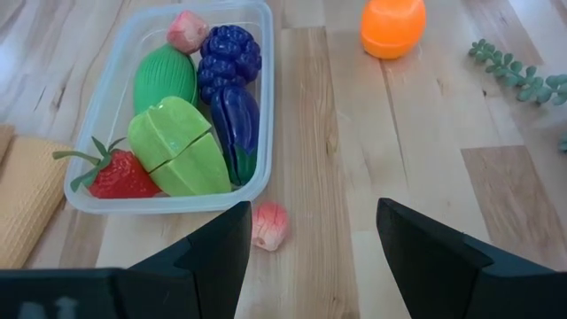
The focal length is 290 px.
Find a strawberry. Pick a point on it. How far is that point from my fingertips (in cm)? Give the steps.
Where the fingertips would meet: pixel (313, 213), depth ≈ 11.0 cm
Strawberry: pixel (119, 180), depth ≈ 16.2 cm
Forward = object depth - fingertip depth = 16.2 - 11.0 = 5.2 cm
Right of the fingertips ≈ -10.5 cm
Down from the fingertips ≈ -0.9 cm
Straight-line distance = √(forward² + right² + down²) = √(5.2² + (-10.5)² + (-0.9)²) = 11.8 cm
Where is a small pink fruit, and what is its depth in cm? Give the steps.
Pixel: (270, 213)
Edge pixels: (268, 250), (271, 202)
Size in the image = √((271 - 268)² + (250 - 202)²) = 48 px
True size ≈ 3.0 cm
Distance from the camera = focal length · true size / size in the image = 290 · 3.0 / 48 = 18.1 cm
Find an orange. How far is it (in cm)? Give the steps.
Pixel: (394, 18)
Edge pixels: (361, 29), (423, 29)
Size in the image = 423 - 361 = 62 px
True size ≈ 4.9 cm
Distance from the camera = focal length · true size / size in the image = 290 · 4.9 / 62 = 22.9 cm
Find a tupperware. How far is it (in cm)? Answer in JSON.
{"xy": [140, 38], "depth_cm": 23.2}
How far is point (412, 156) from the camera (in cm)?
21.2
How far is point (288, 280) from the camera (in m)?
0.18
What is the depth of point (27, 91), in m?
0.28
